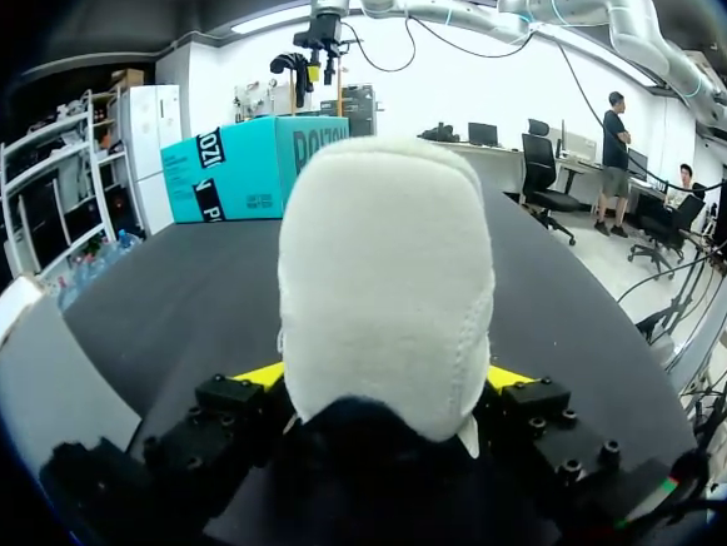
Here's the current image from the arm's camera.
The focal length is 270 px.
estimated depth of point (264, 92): 2680 millimetres
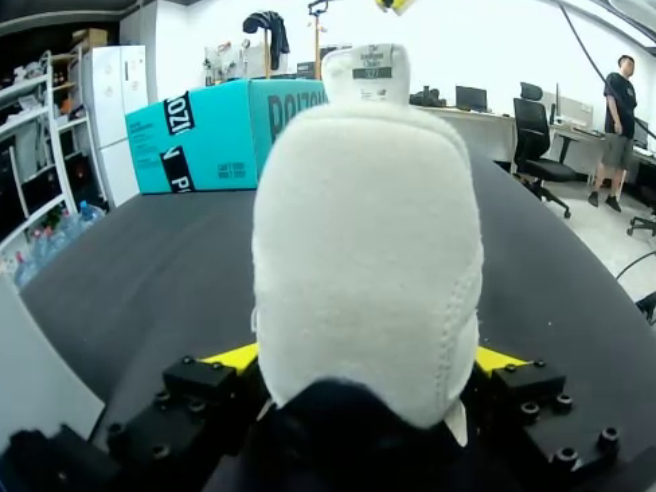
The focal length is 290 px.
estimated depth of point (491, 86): 2348 millimetres
